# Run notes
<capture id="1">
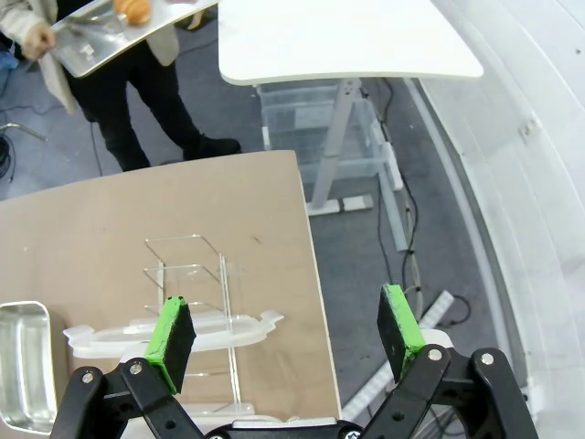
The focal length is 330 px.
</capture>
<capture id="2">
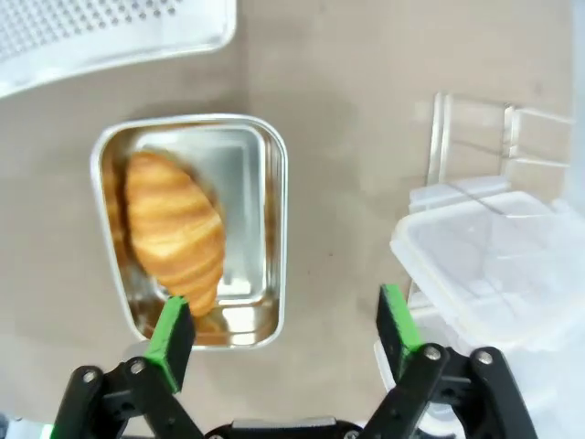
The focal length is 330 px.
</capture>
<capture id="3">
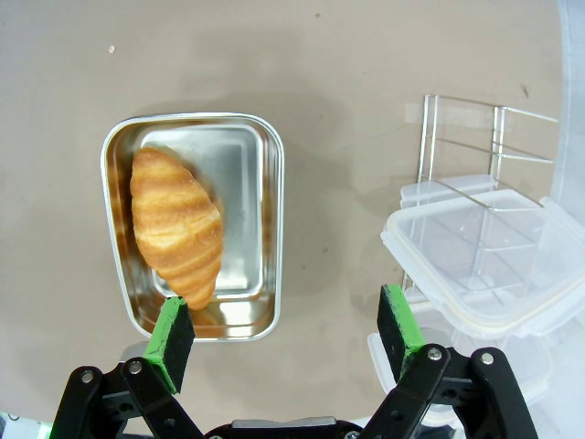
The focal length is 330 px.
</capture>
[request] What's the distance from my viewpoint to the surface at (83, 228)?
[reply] about 26.6 cm
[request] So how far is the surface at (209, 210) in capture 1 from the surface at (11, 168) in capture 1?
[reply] about 199.7 cm
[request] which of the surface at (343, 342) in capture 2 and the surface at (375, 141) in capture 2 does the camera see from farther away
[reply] the surface at (343, 342) in capture 2
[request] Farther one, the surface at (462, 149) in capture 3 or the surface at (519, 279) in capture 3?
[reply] the surface at (519, 279) in capture 3
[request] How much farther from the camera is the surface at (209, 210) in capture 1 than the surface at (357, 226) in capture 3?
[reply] 18.9 cm
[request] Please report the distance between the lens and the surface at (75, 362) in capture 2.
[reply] about 30.3 cm
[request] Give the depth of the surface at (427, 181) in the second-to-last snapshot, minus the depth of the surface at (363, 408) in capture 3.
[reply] -10.1 cm
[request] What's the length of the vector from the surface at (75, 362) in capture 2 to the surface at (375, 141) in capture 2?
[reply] about 39.9 cm
